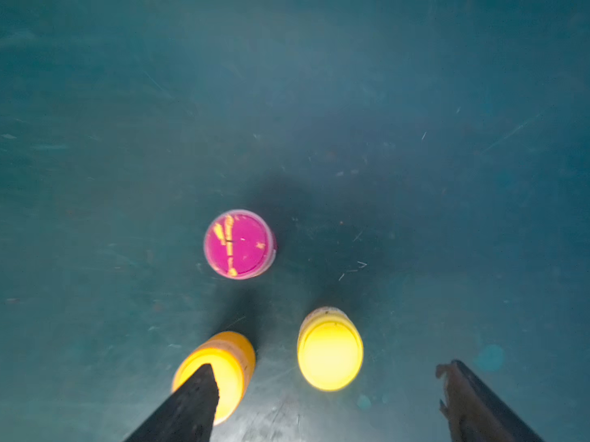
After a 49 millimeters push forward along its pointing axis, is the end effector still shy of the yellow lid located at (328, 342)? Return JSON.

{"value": false}

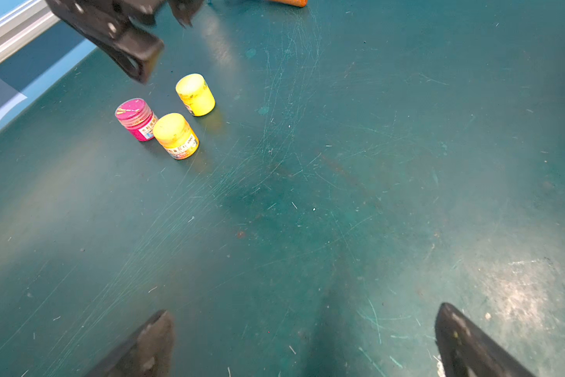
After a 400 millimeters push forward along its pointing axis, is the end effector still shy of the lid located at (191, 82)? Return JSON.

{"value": false}

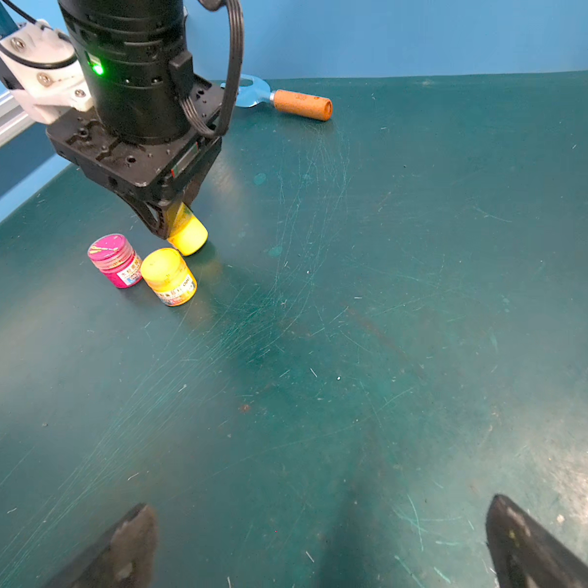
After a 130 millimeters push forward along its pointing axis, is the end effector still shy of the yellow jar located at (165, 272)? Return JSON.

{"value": true}

